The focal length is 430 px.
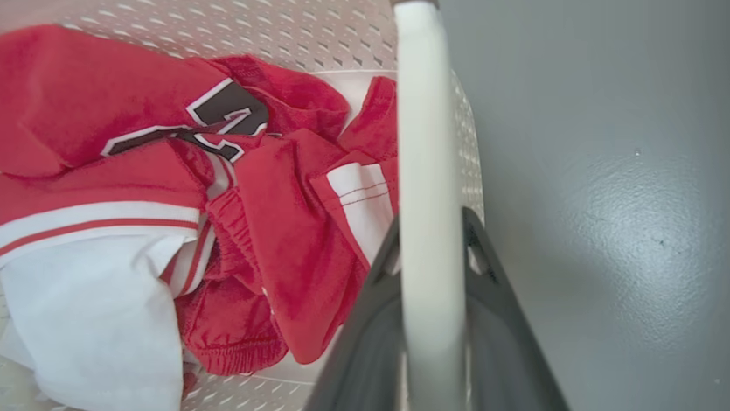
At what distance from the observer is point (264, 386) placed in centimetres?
24.5

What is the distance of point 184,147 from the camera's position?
22.6 cm

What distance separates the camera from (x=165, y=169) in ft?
0.714

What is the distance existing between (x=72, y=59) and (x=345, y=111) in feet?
0.406

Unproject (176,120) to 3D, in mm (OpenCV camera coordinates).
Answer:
(-93, -43, 224)

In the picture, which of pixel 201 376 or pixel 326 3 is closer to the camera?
pixel 326 3

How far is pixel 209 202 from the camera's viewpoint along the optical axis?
0.711 feet

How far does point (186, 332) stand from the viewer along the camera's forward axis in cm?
23.9

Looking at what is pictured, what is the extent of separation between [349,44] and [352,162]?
5.6 centimetres

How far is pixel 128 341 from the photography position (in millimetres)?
229

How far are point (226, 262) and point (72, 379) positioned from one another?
9.7cm

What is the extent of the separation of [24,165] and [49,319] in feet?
0.243

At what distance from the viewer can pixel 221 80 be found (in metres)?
0.224

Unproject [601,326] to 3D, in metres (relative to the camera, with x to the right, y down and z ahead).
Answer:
(0.120, 0.062, 0.208)

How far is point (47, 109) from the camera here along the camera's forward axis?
0.200 m

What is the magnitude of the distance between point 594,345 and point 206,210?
0.204m

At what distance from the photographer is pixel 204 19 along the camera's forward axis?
19.6 centimetres

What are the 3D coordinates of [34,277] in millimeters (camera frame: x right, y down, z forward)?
(-154, 34, 219)

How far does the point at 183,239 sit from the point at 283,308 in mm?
59
